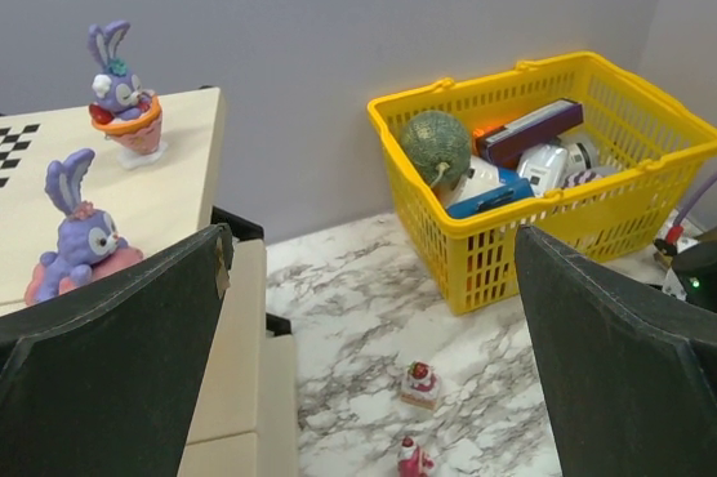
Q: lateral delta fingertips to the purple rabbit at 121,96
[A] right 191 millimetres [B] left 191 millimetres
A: [B] left 191 millimetres
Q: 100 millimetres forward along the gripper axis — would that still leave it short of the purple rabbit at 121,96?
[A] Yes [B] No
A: [A] Yes
